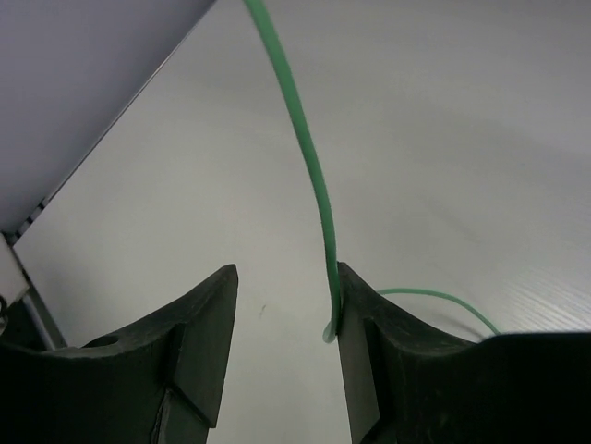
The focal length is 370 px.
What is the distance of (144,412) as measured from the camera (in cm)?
6.3

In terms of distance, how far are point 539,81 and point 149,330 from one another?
38.4 cm

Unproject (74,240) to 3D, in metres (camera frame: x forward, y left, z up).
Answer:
(0.507, 0.312, -0.023)

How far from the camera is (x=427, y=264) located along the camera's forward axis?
0.991 ft

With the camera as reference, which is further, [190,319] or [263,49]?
[263,49]

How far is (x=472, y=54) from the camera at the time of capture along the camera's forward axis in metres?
0.367

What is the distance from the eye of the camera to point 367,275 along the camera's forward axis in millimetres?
319

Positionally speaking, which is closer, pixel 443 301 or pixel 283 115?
pixel 443 301

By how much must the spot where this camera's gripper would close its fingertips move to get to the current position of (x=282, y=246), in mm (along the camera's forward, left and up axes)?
(217, 10, -3)

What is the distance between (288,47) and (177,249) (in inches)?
11.88

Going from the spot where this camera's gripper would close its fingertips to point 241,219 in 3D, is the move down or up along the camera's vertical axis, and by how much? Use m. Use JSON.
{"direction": "up", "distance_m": 0.025}

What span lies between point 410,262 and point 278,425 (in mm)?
174

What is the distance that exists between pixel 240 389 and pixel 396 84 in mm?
343

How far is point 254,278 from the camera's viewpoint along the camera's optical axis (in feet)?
1.194

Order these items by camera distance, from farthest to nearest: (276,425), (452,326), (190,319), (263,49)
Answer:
(263,49) > (276,425) > (452,326) > (190,319)

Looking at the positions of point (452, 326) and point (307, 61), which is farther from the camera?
point (307, 61)

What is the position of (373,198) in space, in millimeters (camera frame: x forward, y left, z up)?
(347, -72, 25)

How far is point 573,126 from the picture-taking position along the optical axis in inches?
11.76

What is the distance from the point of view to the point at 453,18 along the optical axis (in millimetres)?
395

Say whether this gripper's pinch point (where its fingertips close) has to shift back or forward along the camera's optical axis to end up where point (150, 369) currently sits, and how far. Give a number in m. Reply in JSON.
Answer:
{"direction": "back", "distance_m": 0.086}

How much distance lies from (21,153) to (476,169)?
655 mm

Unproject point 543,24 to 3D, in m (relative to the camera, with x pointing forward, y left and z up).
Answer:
(0.349, -0.238, 0.193)

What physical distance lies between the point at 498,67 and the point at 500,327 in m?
0.246

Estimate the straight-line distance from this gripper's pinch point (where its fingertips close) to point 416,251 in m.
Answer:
0.193

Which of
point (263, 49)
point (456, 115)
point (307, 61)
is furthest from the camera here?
point (263, 49)

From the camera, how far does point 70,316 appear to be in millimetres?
449

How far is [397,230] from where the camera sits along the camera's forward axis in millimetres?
324
